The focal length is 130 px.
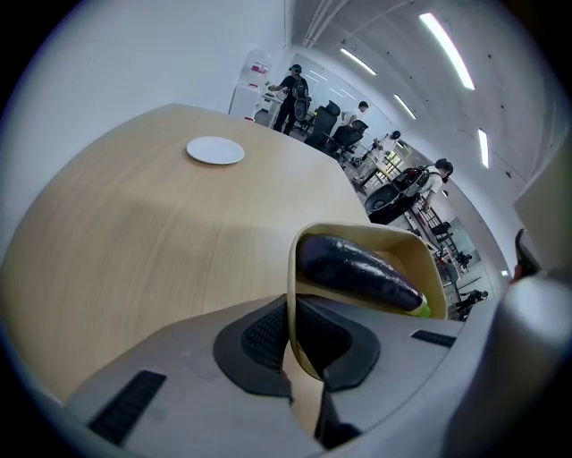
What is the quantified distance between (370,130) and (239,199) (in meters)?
5.896

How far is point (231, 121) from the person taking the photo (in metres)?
0.478

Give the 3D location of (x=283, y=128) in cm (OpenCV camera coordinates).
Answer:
(-5.9, -219.4, 257.2)

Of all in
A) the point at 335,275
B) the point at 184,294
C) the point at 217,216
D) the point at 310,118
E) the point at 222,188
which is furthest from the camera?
the point at 310,118

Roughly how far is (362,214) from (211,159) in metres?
0.510

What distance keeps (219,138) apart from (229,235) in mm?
332

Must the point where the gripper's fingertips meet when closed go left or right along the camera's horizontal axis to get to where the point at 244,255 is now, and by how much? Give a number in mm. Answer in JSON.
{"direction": "left", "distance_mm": 71}

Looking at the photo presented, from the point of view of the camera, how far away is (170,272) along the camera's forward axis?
0.442ft

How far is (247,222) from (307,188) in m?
0.227

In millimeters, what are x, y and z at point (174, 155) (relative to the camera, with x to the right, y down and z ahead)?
(-259, -170, 237)

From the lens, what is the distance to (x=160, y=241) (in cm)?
14.6

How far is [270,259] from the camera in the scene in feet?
0.686

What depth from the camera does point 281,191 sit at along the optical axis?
0.321m

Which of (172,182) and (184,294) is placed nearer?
(184,294)

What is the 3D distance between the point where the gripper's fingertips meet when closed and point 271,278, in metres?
0.090

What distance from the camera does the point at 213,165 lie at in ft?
0.890

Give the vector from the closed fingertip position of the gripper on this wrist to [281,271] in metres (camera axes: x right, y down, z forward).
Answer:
(-0.015, 0.015, 0.097)

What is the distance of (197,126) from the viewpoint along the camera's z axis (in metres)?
0.346

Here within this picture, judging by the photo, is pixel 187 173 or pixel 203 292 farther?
pixel 187 173

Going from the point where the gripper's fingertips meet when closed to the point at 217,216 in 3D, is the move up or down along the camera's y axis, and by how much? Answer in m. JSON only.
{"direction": "up", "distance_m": 0.073}

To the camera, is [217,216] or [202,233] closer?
[202,233]

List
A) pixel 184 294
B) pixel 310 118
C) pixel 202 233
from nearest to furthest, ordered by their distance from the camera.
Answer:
pixel 184 294 → pixel 202 233 → pixel 310 118

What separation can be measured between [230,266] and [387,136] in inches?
151.37

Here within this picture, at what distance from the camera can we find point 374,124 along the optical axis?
11.907ft

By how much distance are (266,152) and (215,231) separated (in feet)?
1.111

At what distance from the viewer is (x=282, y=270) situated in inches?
8.17

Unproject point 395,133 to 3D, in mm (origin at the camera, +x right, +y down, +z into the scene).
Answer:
(2433, -2111, 2149)
